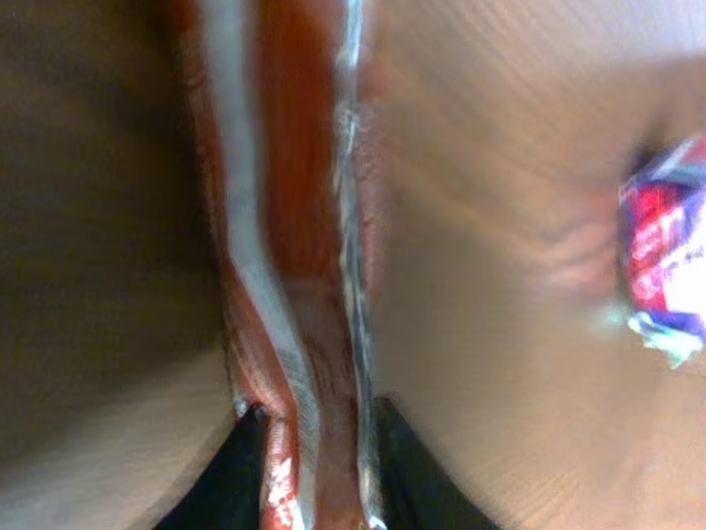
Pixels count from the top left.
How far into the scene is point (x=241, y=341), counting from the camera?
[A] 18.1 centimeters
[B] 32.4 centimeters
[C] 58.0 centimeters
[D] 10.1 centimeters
D
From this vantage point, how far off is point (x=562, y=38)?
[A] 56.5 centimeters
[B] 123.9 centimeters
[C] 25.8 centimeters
C
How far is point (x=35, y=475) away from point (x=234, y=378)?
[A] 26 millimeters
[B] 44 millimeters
B
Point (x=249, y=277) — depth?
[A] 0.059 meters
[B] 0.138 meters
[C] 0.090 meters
C
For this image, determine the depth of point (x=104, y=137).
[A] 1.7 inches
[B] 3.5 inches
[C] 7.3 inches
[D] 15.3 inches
B
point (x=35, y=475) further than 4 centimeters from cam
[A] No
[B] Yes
B
